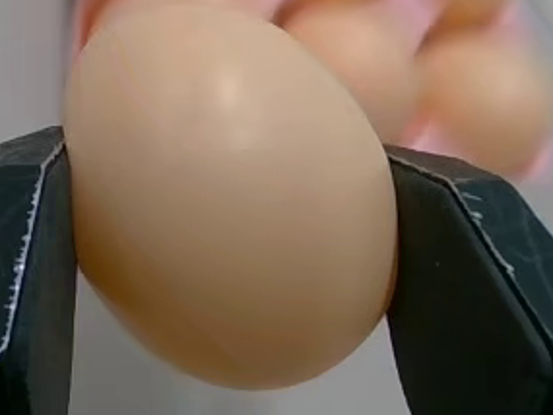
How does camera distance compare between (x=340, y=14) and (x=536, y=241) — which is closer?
(x=536, y=241)

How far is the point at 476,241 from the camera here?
0.248ft

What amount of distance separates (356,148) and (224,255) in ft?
0.064

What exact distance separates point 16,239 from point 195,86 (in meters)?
0.027

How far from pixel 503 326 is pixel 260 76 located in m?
0.036

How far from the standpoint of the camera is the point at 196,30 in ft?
0.295

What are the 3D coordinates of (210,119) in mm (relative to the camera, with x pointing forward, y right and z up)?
(83, -7, 10)

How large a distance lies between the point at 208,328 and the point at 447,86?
13.6 centimetres

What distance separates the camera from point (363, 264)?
86mm

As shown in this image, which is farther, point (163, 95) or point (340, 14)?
point (340, 14)

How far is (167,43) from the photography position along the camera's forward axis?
88mm

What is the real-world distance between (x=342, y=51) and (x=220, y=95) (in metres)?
0.102

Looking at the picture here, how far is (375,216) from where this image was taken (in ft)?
0.286

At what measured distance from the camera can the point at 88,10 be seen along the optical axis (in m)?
0.169

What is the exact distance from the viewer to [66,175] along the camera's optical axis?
0.088 metres

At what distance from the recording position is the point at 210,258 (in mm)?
82

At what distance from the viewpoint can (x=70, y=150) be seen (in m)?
0.089

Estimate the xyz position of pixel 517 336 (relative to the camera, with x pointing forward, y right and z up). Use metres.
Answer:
(0.070, 0.020, -0.011)

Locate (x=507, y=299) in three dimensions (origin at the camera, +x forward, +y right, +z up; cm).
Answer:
(7.1, 2.0, -0.8)
